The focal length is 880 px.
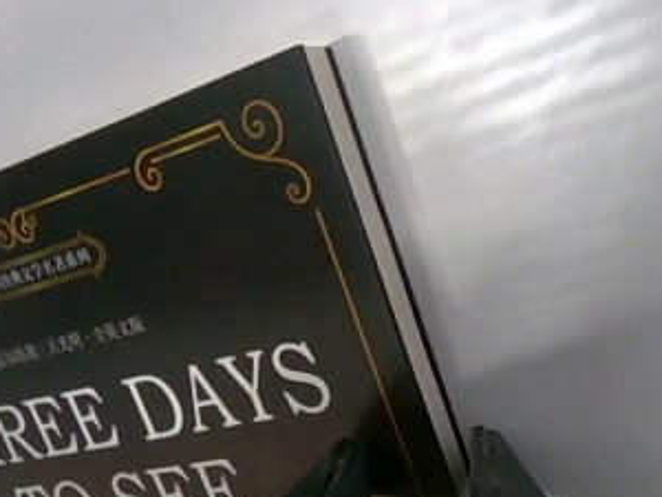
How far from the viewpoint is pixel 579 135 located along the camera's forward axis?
12.3 cm

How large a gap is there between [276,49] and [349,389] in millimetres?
57

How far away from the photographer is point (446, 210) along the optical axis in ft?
0.45

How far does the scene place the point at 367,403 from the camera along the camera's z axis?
5.89 inches

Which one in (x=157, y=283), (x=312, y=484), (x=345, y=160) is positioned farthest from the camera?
(x=157, y=283)

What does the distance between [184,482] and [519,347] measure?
7.7 cm

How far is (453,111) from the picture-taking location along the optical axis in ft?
0.43

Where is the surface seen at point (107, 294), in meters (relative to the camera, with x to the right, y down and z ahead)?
(-0.042, 0.009, 0.172)

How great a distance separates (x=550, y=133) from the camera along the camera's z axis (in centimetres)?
12.5

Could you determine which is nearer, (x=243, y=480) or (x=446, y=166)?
(x=446, y=166)

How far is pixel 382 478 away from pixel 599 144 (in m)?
0.07

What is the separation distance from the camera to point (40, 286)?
0.589 ft

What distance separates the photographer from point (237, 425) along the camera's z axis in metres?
0.17

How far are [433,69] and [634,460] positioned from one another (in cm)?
6.8

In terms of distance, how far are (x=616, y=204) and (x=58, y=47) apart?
101 mm

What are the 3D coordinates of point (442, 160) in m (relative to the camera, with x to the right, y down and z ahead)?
(0.017, -0.013, 0.134)

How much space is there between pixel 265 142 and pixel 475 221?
0.122 ft

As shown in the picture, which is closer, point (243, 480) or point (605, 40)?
point (605, 40)

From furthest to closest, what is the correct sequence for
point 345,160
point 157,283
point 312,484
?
point 157,283
point 345,160
point 312,484

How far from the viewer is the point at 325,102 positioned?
0.14 meters

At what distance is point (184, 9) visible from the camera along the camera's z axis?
0.491 feet

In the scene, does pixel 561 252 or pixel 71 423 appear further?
pixel 71 423

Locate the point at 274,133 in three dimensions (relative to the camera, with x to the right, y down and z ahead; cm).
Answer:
(-0.9, -1.8, 14.5)
